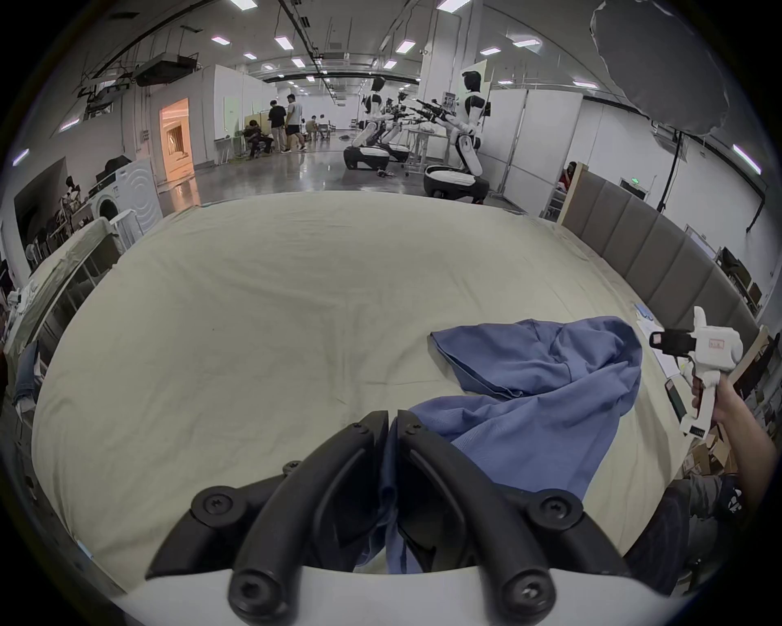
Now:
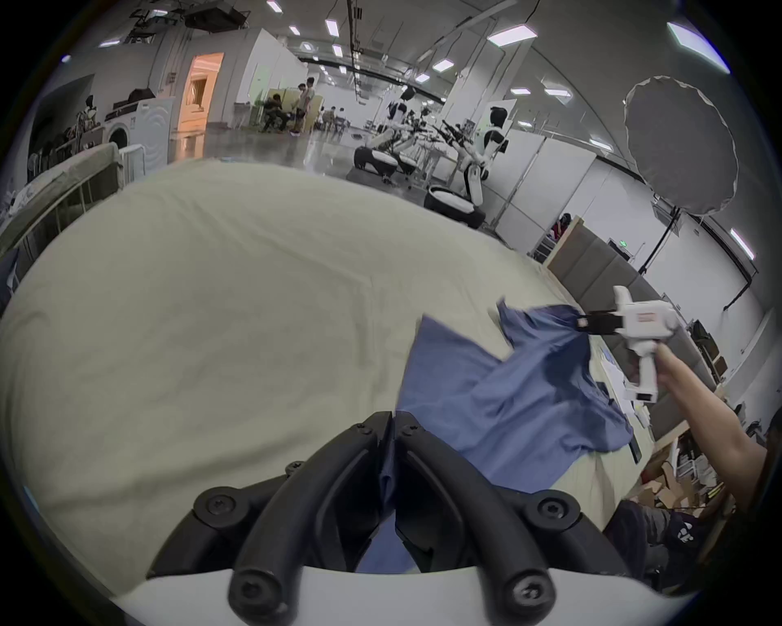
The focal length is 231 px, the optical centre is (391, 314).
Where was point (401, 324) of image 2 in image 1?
[380, 344]
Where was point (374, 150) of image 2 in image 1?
[362, 148]
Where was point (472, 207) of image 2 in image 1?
[473, 178]
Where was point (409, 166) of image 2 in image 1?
[403, 153]
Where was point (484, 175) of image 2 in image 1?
[476, 143]
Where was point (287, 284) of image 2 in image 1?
[259, 328]
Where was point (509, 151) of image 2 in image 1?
[495, 113]
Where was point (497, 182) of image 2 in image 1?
[493, 146]
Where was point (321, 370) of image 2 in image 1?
[292, 415]
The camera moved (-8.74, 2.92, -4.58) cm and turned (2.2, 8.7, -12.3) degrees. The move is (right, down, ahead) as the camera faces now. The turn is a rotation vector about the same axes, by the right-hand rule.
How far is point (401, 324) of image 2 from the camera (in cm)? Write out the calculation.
In image 1: (380, 344)
Lens distortion: small
Without the rotation = (380, 344) rotated by (-2.2, -8.7, 12.3) degrees = (337, 347)
Shift in x = 337 − 401 = -64 px
Pixels from centre = 337 − 391 = -54 px
Depth = (focal length × move right − pixels from centre × move ahead) / shift = (231 × (-8.74) − (-54) × (-4.58)) / (-64) = (-2018.94 − 247.32) / (-64) = -2266.26 / (-64) = 35.4 cm
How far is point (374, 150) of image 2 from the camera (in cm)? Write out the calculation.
In image 1: (362, 148)
Lens distortion: too large to triangulate
Depth ≈ 304.0 cm
